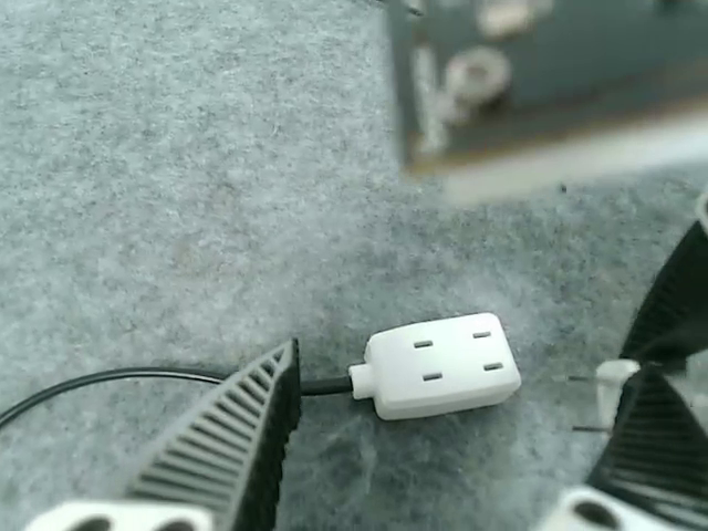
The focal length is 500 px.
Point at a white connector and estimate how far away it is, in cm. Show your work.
Pixel: (446, 365)
Edge pixels: (352, 382), (511, 354)
Size in the image = √((511 - 352)² + (382 - 354)²) = 161 px
Actual size ≈ 5.6 cm
Distance = focal length × actual size / size in the image = 500 × 5.6 / 161 = 17.4 cm
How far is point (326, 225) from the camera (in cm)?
21.5
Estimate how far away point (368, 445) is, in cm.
17.0
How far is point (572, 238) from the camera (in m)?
0.229
